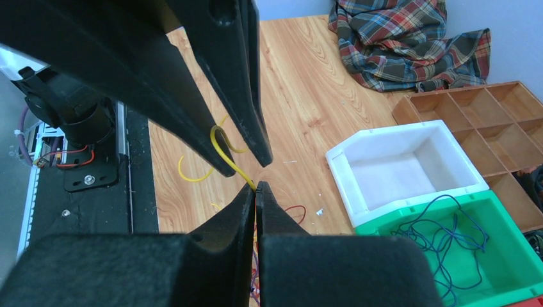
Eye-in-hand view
deeper object, the spot at pixel column 20, row 81 vs the spot at pixel column 370, row 39	The spot at pixel column 370, row 39.
the spot at pixel column 415, row 17 depth value	59.2 cm.
lens-to-spot at pixel column 421, row 50 distance	57.0 cm.
depth at the spot at pixel column 295, row 190	42.4 cm.
the spot at pixel column 476, row 246 depth from viewpoint	38.3 cm.
camera depth of the spot at pixel column 481, row 116	52.8 cm.
the spot at pixel column 370, row 39 / the spot at pixel column 295, row 190 distance	37.6 cm.
